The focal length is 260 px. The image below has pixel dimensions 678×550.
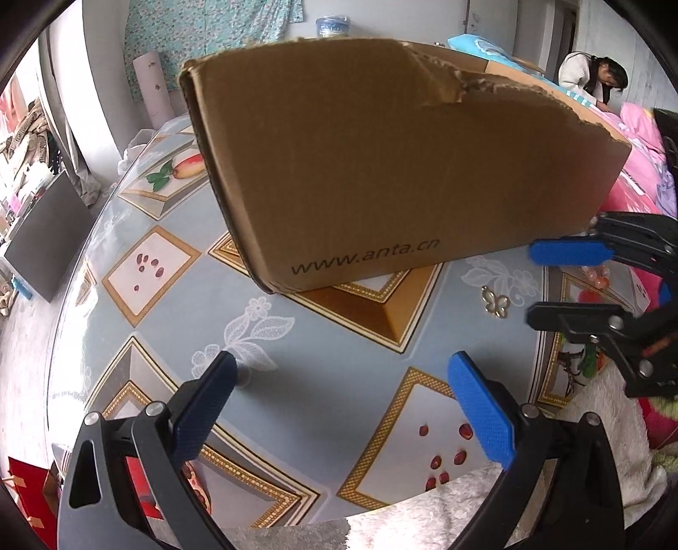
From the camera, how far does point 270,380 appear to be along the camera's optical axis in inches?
4.26

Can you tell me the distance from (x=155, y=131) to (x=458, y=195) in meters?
1.933

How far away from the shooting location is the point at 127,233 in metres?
0.167

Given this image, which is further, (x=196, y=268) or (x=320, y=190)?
(x=196, y=268)

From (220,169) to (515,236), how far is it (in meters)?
0.167

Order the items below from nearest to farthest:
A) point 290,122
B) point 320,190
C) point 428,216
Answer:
point 290,122, point 320,190, point 428,216

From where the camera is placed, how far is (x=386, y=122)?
0.066m

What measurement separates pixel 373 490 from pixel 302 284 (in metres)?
0.101

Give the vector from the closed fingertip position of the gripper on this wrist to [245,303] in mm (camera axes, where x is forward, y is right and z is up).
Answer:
(0, -49, 25)

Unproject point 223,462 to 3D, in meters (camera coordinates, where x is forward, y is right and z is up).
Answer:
(0.085, -0.050, -0.077)

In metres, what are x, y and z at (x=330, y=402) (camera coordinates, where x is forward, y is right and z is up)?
(0.103, -0.004, -0.050)

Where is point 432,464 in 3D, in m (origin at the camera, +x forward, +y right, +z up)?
(0.085, 0.039, -0.076)

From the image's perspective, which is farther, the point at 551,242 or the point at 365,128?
the point at 551,242

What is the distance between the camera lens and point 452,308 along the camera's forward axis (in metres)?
0.128

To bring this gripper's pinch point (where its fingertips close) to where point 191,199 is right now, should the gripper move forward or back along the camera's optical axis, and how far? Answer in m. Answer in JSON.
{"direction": "forward", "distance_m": 0.057}

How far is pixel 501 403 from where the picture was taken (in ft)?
0.220

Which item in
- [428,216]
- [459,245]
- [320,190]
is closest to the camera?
[320,190]

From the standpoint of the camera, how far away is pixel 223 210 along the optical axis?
3.17 inches

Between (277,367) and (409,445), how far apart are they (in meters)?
0.068

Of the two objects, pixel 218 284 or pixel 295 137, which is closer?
pixel 295 137

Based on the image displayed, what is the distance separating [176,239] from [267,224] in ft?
0.381

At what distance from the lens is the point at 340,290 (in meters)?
0.135

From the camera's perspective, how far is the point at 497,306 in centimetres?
12.8

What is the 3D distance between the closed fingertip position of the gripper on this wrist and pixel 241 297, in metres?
0.059

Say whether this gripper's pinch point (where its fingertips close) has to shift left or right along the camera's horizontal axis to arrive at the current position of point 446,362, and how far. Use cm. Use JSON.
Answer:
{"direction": "right", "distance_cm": 5.1}

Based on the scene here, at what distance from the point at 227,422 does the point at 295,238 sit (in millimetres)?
85

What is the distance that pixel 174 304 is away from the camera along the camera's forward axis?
12.9 centimetres
